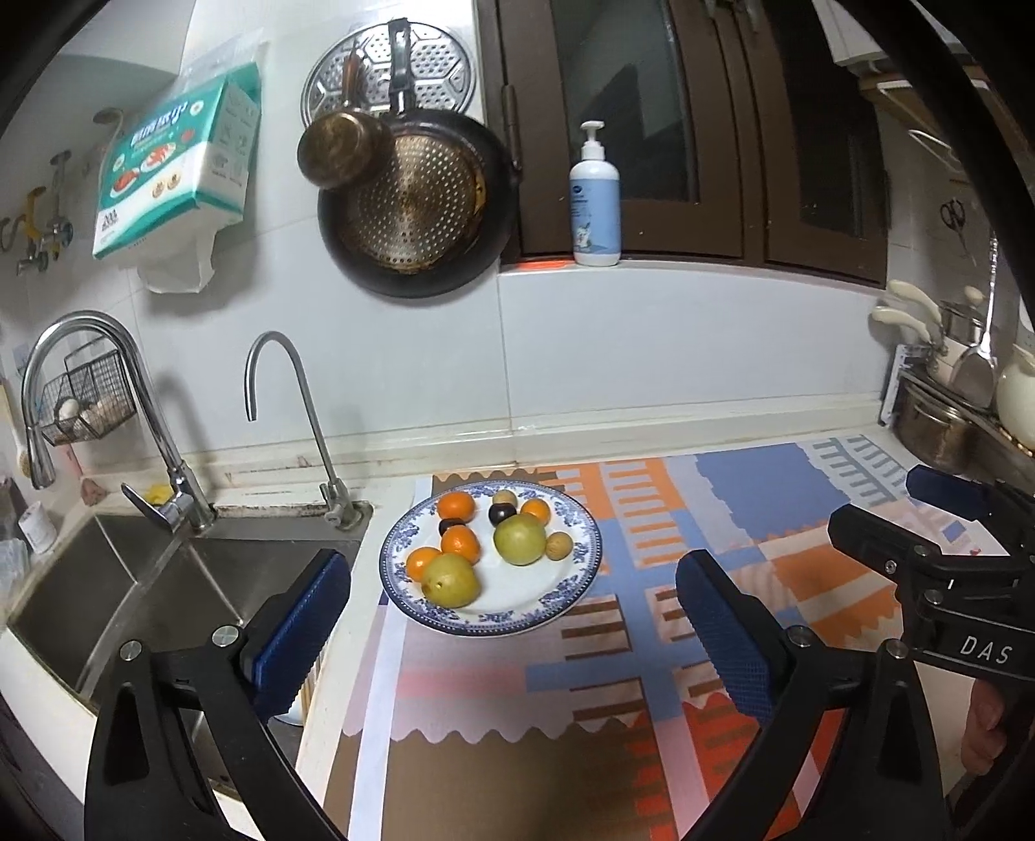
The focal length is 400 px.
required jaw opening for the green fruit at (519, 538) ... 4.8 cm
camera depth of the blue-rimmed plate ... 33.1 cm
